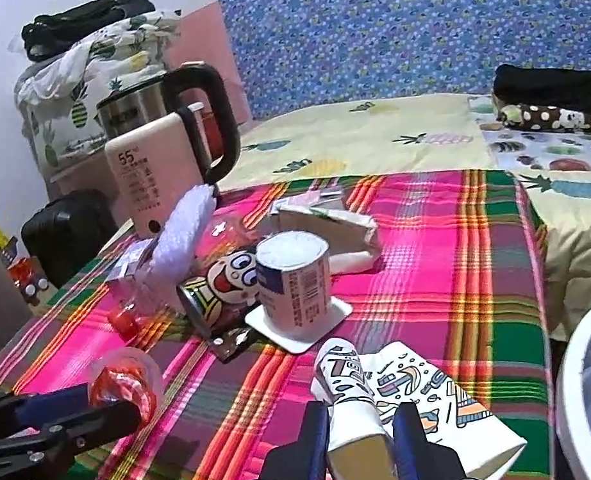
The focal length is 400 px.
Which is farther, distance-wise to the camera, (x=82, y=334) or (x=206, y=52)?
(x=206, y=52)

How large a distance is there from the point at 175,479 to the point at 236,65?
1.62 meters

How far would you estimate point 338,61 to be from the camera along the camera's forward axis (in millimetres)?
1393

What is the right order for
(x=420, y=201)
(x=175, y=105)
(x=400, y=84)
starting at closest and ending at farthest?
(x=420, y=201) < (x=175, y=105) < (x=400, y=84)

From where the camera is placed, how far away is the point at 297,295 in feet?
0.82

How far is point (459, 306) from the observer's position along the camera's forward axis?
257mm

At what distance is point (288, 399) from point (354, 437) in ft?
0.44

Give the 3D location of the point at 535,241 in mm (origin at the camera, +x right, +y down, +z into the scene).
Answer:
(218, -6, 317)

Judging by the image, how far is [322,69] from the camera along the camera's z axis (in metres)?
1.43

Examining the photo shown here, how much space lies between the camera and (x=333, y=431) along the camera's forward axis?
103mm

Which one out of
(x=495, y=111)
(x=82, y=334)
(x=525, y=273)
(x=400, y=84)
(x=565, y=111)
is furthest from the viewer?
(x=400, y=84)

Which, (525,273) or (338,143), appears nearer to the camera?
(525,273)

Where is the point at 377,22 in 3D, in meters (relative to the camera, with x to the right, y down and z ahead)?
(0.259, -0.802, 1.263)

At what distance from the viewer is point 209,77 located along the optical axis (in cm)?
48.6

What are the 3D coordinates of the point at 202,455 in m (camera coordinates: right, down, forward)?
(-0.058, 0.122, 0.203)

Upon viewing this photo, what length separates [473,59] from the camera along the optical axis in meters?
1.19

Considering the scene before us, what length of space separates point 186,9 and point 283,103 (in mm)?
596

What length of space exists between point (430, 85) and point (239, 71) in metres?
0.76

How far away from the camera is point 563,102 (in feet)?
2.75

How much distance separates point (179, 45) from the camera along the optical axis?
1.35 metres

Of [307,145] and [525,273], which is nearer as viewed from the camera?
[525,273]

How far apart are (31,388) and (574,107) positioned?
1.22m

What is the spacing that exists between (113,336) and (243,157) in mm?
873
